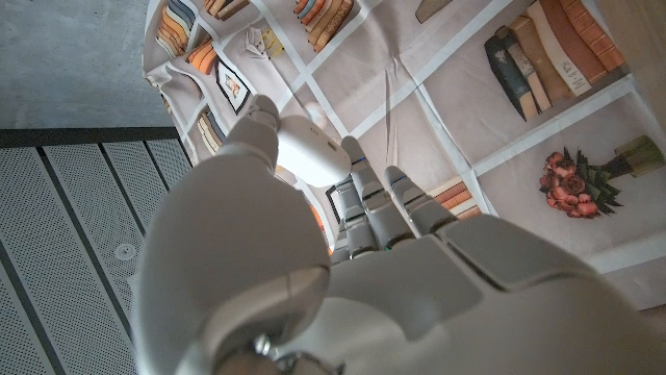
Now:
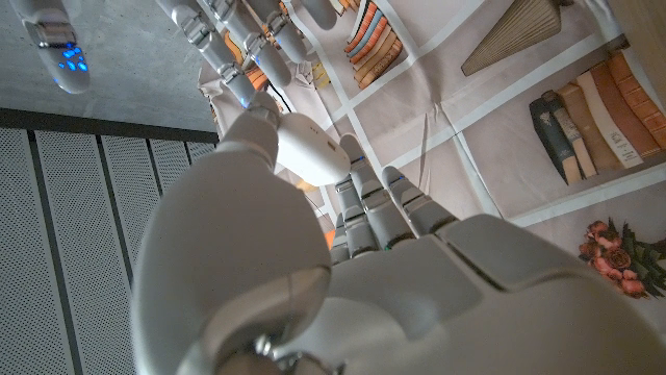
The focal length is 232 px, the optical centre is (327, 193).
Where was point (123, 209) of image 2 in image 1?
[86, 223]
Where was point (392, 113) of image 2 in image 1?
[352, 73]
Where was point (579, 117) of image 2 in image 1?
[531, 50]
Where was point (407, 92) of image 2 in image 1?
[364, 49]
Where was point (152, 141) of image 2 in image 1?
[106, 145]
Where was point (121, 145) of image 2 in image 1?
[69, 154]
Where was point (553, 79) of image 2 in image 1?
[504, 14]
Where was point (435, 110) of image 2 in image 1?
[394, 65]
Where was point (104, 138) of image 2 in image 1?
[47, 148]
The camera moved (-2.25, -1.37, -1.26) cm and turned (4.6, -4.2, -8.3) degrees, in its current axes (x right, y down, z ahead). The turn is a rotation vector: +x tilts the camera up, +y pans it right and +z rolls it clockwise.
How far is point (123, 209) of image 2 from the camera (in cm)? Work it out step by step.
In image 1: (86, 223)
Lens distortion: small
With the camera's turn undone = (86, 223) rotated by (-4.6, 4.2, 8.3) degrees = (114, 207)
Parallax in x = 114 − 123 = -9 px, too small to triangulate
Depth by eye ≈ 107.1 cm
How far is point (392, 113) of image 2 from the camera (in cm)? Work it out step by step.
In image 1: (352, 73)
Lens distortion: small, but non-square pixels can throw off triangulation
Depth by eye ≈ 45.5 cm
